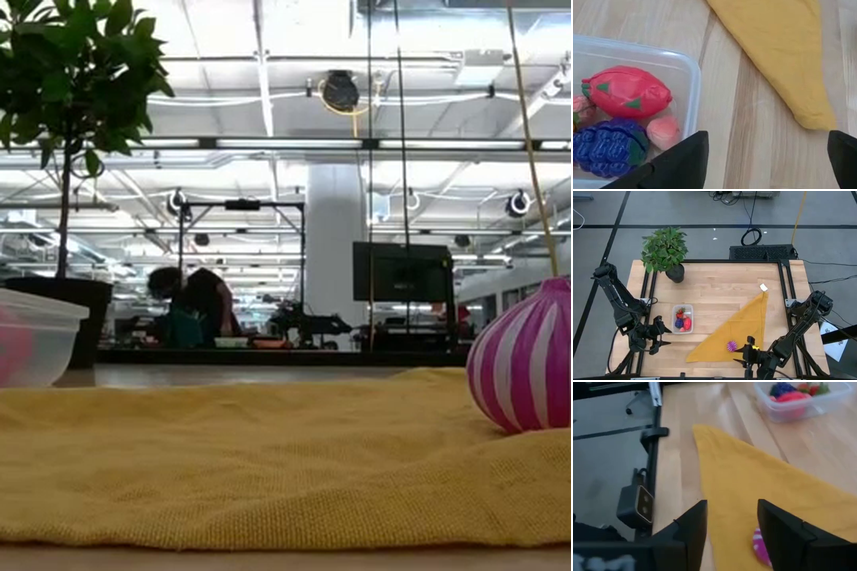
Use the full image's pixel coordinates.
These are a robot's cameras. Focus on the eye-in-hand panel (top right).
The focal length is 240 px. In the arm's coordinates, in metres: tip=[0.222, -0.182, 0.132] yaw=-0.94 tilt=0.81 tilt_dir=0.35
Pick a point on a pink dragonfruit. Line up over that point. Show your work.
Pink dragonfruit: at (626, 93)
Spot straight below the gripper: (720, 178)
Gap right in the image ≈ -0.087 m
Gap up in the image ≈ 0.060 m
Image right, in the arm's axes = (cos(yaw), sin(yaw)) = (cos(-0.94), sin(-0.94)) = (0.590, -0.808)
Image up, in the arm's axes = (-sin(yaw), cos(yaw)) = (0.808, 0.590)
Move = gap right · image right + gap up · image up = -0.087 · (0.590, -0.808) + 0.060 · (0.808, 0.590) = (-0.003, 0.106) m
Goal = tip + move = (0.222, -0.182) + (-0.003, 0.106) = (0.219, -0.076) m
Length of the move = √((-0.003)² + 0.106²) = 0.106 m
Lined up already (within 0.02 m)? 0.106 ≥ 0.02, so no
